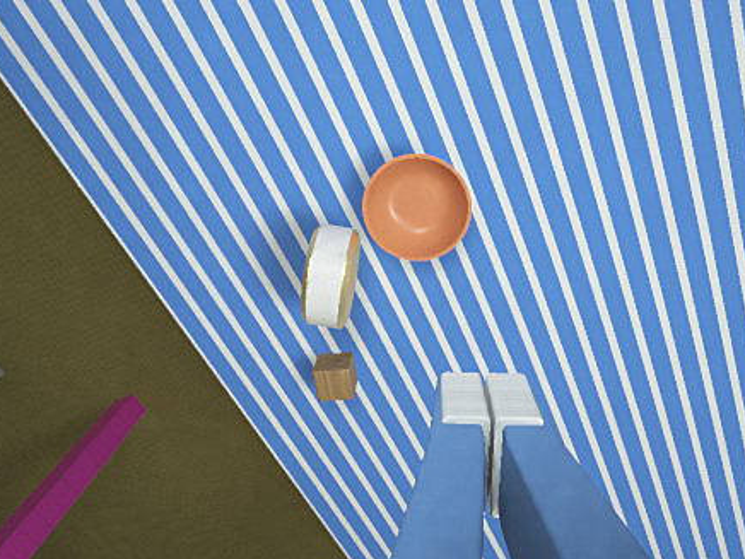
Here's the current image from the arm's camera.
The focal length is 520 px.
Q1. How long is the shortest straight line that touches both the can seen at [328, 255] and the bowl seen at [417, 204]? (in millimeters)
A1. 8 mm

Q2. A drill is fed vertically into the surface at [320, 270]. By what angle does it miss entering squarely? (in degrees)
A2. 28 degrees

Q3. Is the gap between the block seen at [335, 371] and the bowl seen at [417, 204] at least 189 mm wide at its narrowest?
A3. no

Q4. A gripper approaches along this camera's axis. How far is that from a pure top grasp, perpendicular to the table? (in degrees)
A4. 24 degrees

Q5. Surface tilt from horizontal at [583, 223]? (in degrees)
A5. 0 degrees

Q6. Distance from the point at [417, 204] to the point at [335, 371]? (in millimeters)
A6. 174 mm

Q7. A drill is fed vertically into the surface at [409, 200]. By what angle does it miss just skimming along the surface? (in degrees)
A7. 90 degrees

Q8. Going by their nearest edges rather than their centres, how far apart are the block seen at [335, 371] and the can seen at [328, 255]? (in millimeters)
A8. 55 mm

